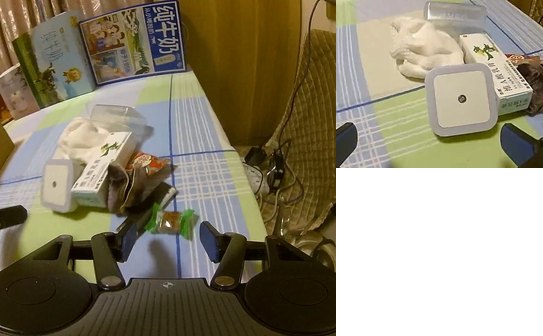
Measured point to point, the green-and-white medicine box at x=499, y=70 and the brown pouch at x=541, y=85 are 4.7 centimeters apart.
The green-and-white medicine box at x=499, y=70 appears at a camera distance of 24.7 centimeters.
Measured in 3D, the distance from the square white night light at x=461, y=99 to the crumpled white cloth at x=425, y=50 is 7.9 centimeters.
